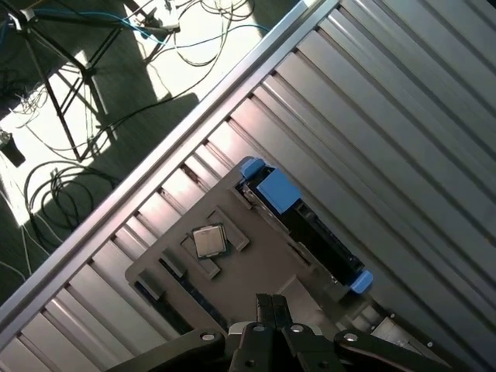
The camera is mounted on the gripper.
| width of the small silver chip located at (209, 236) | 3.4 centimeters |
